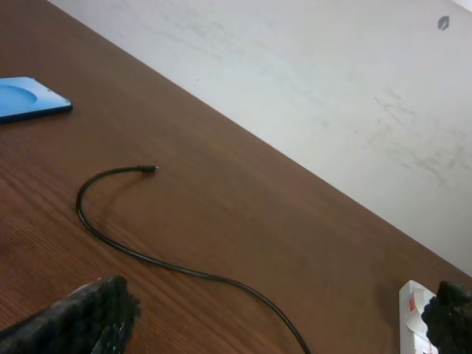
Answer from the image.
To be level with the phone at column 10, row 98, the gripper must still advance 290 mm.
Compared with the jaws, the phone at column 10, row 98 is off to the left.
